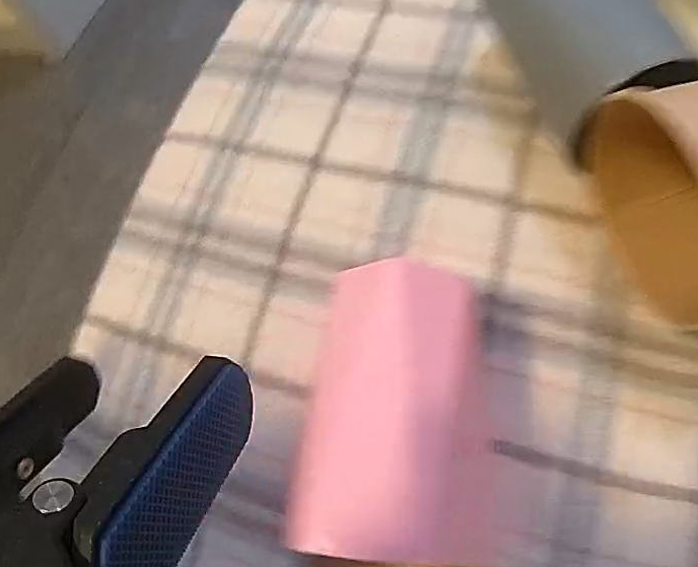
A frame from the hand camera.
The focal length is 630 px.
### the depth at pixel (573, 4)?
21.4 centimetres

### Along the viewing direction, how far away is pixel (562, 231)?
24.8 centimetres

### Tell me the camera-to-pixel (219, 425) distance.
10.9 centimetres

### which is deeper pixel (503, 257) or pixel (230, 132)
Pixel (230, 132)

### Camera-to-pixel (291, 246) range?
27.6 centimetres

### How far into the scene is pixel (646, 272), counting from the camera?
22.8 centimetres

